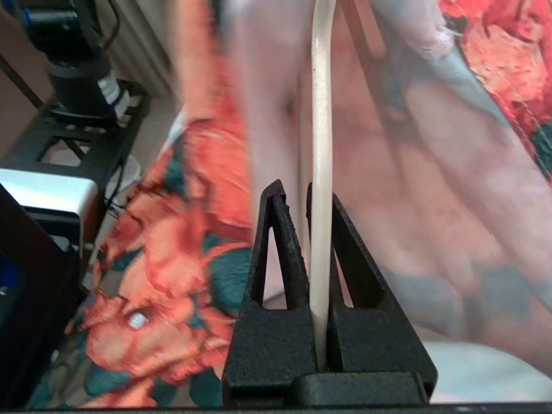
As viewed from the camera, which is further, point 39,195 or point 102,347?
point 39,195

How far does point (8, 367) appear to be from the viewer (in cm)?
34.5

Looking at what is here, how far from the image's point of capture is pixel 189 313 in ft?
0.959

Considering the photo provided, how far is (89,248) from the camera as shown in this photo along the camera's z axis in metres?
0.476

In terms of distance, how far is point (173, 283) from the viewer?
1.065ft

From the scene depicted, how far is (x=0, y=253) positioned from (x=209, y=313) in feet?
0.691

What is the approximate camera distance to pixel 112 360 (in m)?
0.288

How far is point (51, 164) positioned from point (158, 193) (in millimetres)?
206

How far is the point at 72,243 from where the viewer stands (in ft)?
1.489

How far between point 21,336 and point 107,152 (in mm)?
268

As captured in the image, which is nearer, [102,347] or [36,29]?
[102,347]

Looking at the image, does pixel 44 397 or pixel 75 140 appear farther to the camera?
pixel 75 140

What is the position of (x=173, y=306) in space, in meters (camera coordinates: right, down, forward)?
(-0.085, 0.082, 0.306)

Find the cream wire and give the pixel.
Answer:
(321, 172)

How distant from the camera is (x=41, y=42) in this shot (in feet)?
1.523

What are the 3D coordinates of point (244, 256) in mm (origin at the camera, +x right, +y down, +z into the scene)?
(-27, 41, 313)

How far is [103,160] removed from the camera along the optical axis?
1.717ft

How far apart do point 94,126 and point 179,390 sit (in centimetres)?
45.1
